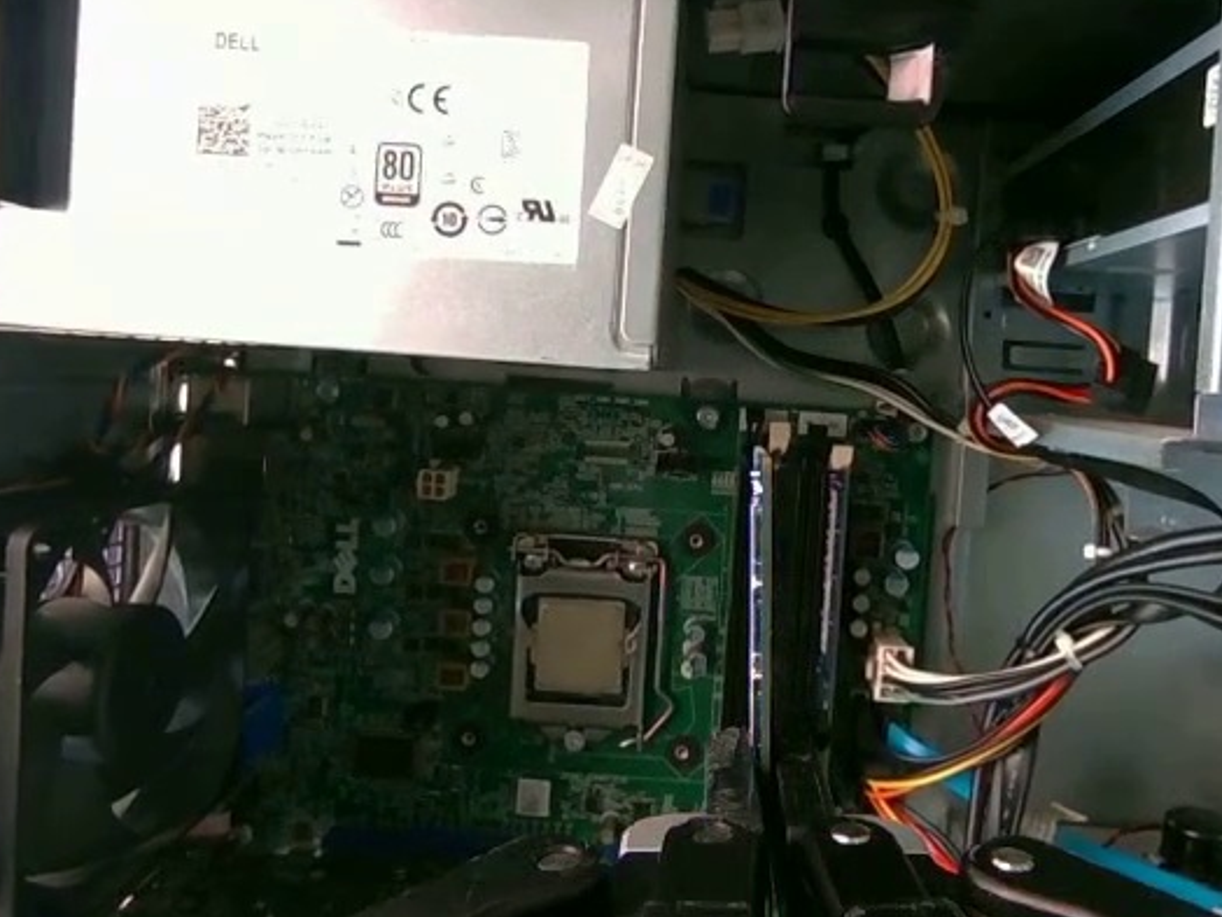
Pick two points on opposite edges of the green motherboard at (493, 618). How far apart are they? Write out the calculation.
Real size ≈ 15.9 cm
Opposite edges: (480, 832), (509, 383)
Size in pixels = sqrt((509 - 480)^2 + (832 - 383)^2) = 450 px
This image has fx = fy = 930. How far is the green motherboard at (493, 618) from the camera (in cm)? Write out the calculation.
Depth = focal length * real size / size in pixels = 930 * 15.9 / 450 = 32.9 cm
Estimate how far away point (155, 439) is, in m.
0.27
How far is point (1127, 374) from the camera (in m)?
0.25
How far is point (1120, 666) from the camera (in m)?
0.35
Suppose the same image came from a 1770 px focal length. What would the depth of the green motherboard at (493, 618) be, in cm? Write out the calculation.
Depth = focal length * real size / size in pixels = 1770 * 15.9 / 450 = 62.5 cm
